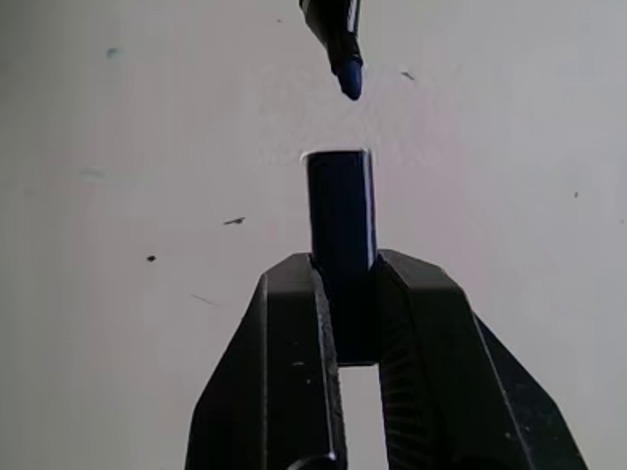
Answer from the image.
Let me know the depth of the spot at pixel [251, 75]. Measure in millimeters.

206 millimeters.

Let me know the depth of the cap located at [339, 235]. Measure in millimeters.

98 millimeters.

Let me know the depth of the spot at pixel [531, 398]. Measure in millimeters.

69 millimeters.

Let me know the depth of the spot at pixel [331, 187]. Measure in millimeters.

100 millimeters.

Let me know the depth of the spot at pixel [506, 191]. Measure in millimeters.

212 millimeters.

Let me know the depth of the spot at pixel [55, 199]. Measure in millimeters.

169 millimeters.

